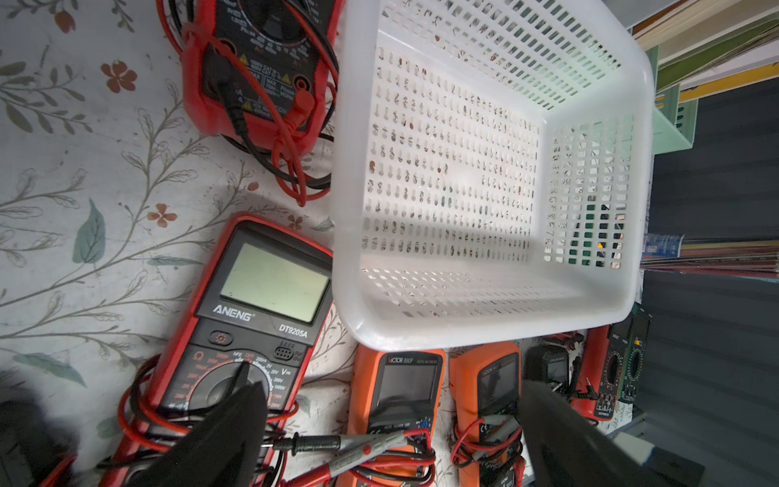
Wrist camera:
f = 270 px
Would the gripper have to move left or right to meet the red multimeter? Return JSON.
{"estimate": "left"}
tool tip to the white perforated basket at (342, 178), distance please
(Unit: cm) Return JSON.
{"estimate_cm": 8.9}
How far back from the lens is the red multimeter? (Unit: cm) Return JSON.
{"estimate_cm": 18.1}
